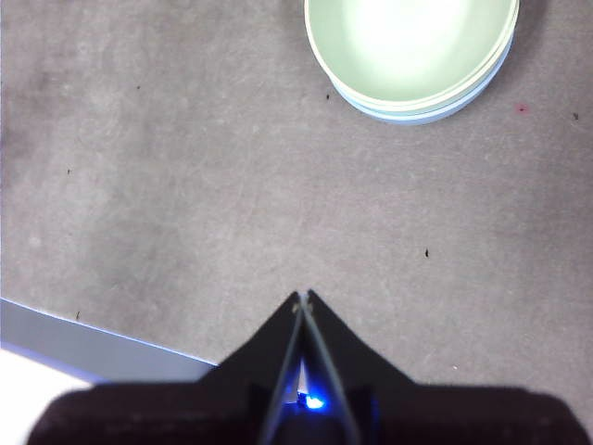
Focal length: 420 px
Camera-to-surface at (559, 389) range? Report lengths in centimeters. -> 28.8
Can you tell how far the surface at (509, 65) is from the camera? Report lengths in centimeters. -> 33.6
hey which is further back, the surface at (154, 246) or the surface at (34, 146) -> surface at (34, 146)
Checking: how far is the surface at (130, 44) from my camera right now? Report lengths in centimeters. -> 47.0
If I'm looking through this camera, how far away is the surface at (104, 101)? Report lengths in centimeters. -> 46.7
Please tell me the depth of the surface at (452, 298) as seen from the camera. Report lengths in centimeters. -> 32.0
